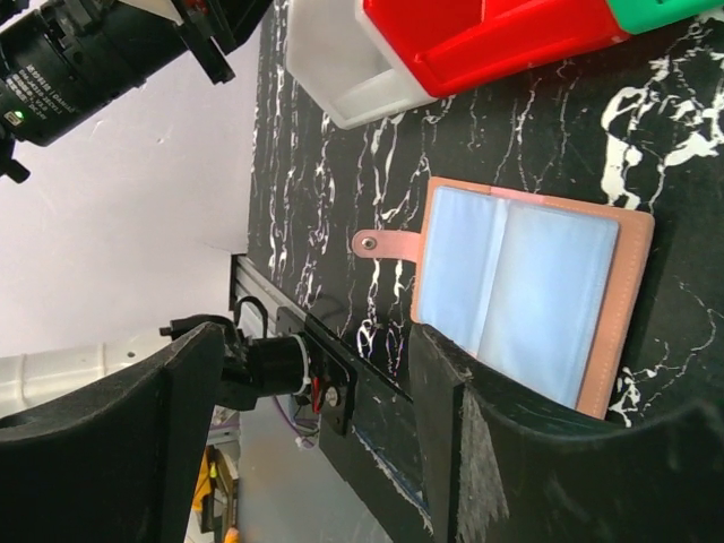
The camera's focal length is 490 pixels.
Along the gripper's pointing direction, the white bin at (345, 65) lies ahead of the fingertips by 29 cm.
Aligning the TCP with the white bin requires a shift to the right.
